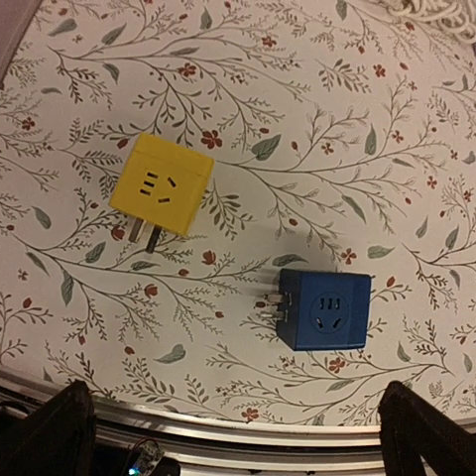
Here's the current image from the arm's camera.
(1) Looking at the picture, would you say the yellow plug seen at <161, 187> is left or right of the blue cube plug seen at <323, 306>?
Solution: Left.
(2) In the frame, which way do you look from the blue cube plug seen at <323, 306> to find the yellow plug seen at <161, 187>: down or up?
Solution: Up.
